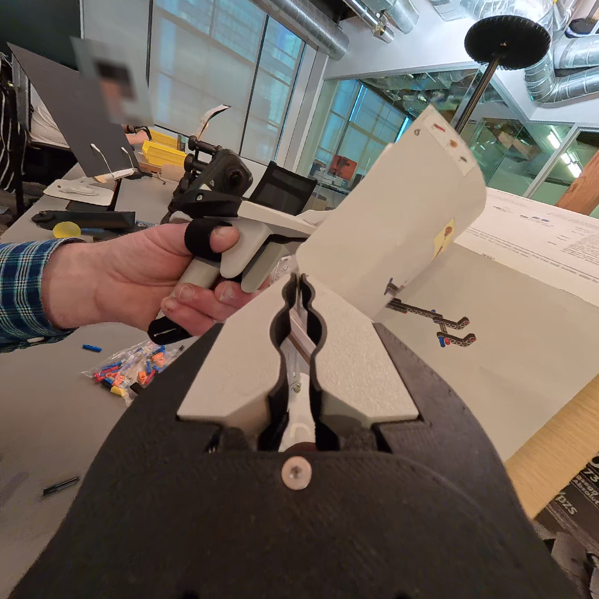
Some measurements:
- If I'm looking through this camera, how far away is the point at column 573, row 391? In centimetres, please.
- approx. 17.9 cm
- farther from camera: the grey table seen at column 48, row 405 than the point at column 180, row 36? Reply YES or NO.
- NO
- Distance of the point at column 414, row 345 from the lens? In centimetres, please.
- approx. 23.4 cm
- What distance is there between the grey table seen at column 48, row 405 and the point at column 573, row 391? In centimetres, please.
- approx. 49.9 cm
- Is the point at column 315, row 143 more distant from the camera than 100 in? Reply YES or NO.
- YES
